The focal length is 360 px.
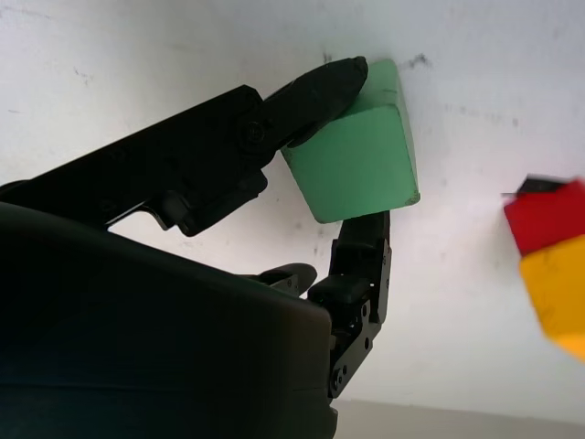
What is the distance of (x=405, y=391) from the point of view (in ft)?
2.057

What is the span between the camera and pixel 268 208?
26.0 centimetres

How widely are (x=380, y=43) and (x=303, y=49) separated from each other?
0.035 m

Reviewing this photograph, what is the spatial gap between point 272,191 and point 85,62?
0.417ft

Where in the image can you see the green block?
[357,155]

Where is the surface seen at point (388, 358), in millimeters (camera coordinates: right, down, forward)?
(120, 188, 490)

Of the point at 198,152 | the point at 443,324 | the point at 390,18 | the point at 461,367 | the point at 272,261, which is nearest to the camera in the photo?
the point at 198,152

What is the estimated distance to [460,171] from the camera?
21.5 cm

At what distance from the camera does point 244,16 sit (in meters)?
0.156

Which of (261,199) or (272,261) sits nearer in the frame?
(261,199)

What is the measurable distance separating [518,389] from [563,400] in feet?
0.292

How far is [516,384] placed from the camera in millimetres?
533

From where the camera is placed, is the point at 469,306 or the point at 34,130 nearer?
the point at 34,130

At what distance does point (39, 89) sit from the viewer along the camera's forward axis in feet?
0.651

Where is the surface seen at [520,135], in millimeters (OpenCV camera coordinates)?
(118, -45, 191)

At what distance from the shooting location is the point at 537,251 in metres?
0.206

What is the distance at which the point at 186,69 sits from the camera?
0.587 feet

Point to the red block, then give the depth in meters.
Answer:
(548, 215), 0.209 meters

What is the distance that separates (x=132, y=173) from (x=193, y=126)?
18 mm
